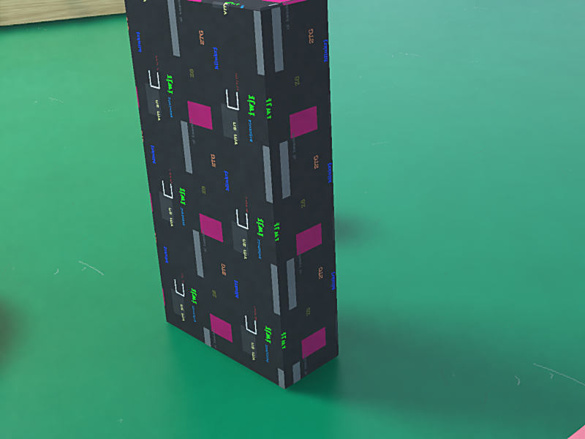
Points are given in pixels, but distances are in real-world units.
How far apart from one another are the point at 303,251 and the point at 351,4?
0.91 meters

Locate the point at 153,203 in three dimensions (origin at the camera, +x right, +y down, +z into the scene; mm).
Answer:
(-67, -8, 401)

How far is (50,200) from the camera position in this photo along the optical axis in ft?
1.93

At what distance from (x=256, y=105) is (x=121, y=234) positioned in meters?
0.24

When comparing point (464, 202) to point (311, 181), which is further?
point (464, 202)

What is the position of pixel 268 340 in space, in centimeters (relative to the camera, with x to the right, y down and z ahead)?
(-1.0, 5.3, 36.9)

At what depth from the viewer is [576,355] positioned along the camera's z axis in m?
0.39

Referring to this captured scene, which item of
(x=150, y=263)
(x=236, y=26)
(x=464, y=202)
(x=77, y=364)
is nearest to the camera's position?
(x=236, y=26)

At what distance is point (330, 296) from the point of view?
378 mm

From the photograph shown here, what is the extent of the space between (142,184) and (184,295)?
216 millimetres

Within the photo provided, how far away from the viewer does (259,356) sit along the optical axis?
14.92 inches

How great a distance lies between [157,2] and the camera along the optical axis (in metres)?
0.35

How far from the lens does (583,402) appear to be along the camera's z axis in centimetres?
35.5

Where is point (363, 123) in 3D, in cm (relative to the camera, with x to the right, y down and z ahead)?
(6.1, -8.2, 71.0)

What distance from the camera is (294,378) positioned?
0.38 m

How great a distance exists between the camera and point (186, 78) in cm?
34.9

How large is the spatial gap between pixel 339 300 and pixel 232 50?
169 millimetres

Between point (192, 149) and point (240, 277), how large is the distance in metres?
0.06

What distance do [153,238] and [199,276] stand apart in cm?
14.0

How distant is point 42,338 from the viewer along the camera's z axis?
423 mm

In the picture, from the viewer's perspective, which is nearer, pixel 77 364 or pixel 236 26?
pixel 236 26

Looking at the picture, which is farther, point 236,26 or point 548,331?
point 548,331

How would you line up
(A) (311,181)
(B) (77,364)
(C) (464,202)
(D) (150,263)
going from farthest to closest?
1. (C) (464,202)
2. (D) (150,263)
3. (B) (77,364)
4. (A) (311,181)
